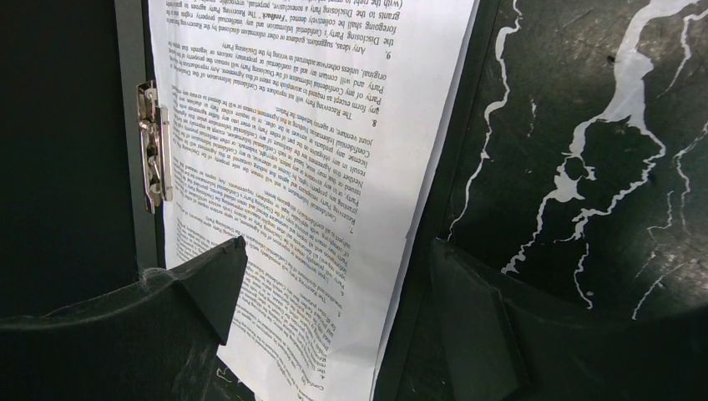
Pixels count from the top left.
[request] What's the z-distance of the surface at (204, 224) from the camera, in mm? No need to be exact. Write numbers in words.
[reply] Two hundred fifty-five millimetres.
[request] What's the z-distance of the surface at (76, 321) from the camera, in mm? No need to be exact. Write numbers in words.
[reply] Sixty-three millimetres.
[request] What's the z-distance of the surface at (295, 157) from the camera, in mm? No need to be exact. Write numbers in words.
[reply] One hundred eighty-five millimetres.
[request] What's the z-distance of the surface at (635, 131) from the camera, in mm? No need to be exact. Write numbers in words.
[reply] One hundred five millimetres.
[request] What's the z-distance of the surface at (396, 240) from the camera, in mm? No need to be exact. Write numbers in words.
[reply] One hundred sixty-one millimetres.
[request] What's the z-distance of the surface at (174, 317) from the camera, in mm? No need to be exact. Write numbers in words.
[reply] Ninety millimetres.
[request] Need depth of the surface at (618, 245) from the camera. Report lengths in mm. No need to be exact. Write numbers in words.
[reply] One hundred fourteen millimetres.
